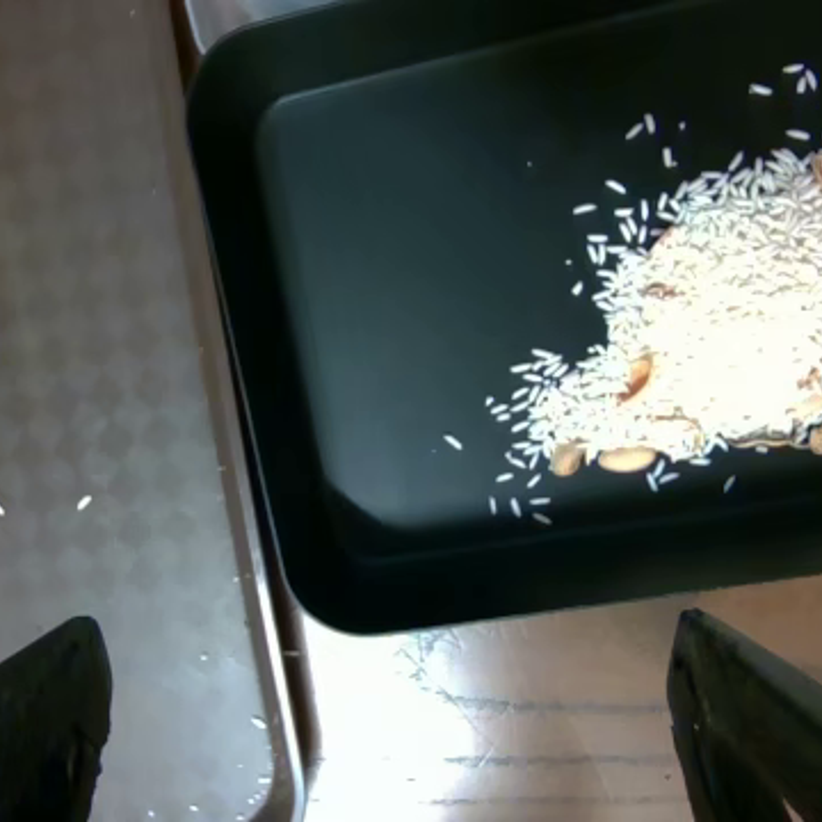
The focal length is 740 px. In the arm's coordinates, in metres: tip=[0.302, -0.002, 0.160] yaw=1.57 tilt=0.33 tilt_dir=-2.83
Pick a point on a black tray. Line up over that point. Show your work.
Black tray: at (409, 126)
Going straight down, the gripper lands at: (427, 453)
Error right in the image ≈ -0.007 m
Error up in the image ≈ 0.111 m
Image right, in the arm's axes = (cos(yaw), sin(yaw)) = (cos(1.57), sin(1.57)) = (0.001, 1.000)
Image up, in the arm's axes = (-sin(yaw), cos(yaw)) = (-1.000, 0.001)
Move = error right × image right + error up × image up = -0.007 × (0.001, 1.000) + 0.111 × (-1.000, 0.001) = (-0.111, -0.007) m
Goal = tip + move = (0.302, -0.002) + (-0.111, -0.007) = (0.191, -0.009) m
Length of the move = √((-0.111)² + (-0.007)²) = 0.111 m
Lined up before moving (within 0.02 m)? 0.111 ≥ 0.02, so no
